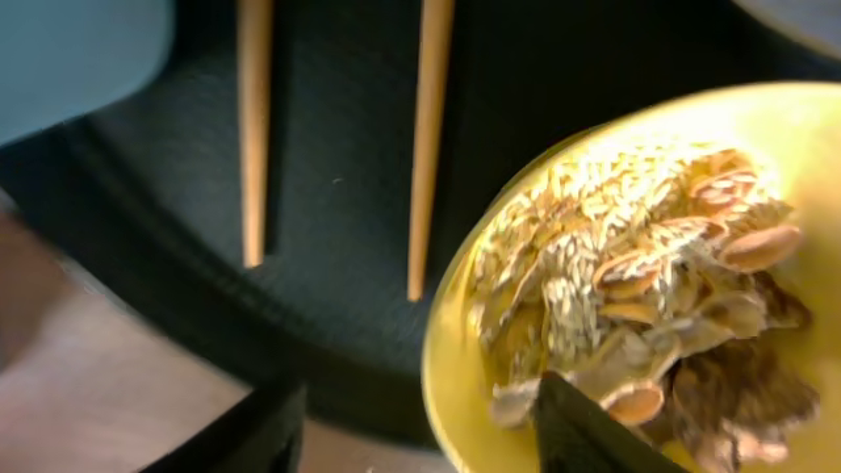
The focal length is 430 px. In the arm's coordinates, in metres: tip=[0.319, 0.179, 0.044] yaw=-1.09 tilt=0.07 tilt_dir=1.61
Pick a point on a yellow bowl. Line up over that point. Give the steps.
Yellow bowl: at (459, 355)
Going straight down, the gripper lands at: (427, 283)
Gap right in the image ≈ 0.010 m
Gap up in the image ≈ -0.005 m
Image right, in the arm's axes = (cos(yaw), sin(yaw)) = (cos(-1.09), sin(-1.09)) = (0.462, -0.887)
Image up, in the arm's axes = (-sin(yaw), cos(yaw)) = (0.887, 0.462)
Move = gap right × image right + gap up × image up = 0.010 × (0.462, -0.887) + (-0.005) × (0.887, 0.462) = (0.000, -0.011) m
Target = tip + move = (0.319, 0.179) + (0.000, -0.011) = (0.319, 0.168) m
Distance to move = √(0.000² + (-0.011)²) = 0.011 m
Lined up to begin with (within 0.02 m)? 0.011 < 0.02, so yes
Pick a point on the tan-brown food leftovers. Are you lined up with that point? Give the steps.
Tan-brown food leftovers: at (645, 263)
Going straight down, the gripper lands at: (427, 283)
Gap right in the image ≈ 0.058 m
Gap up in the image ≈ 0.020 m
Image right, in the arm's axes = (cos(yaw), sin(yaw)) = (cos(-1.09), sin(-1.09)) = (0.462, -0.887)
Image up, in the arm's axes = (-sin(yaw), cos(yaw)) = (0.887, 0.462)
Move = gap right × image right + gap up × image up = 0.058 × (0.462, -0.887) + 0.020 × (0.887, 0.462) = (0.045, -0.042) m
Target = tip + move = (0.319, 0.179) + (0.045, -0.042) = (0.364, 0.137) m
Distance to move = √(0.045² + (-0.042)²) = 0.062 m
Lined up (within 0.02 m)? 0.062 ≥ 0.02, so no
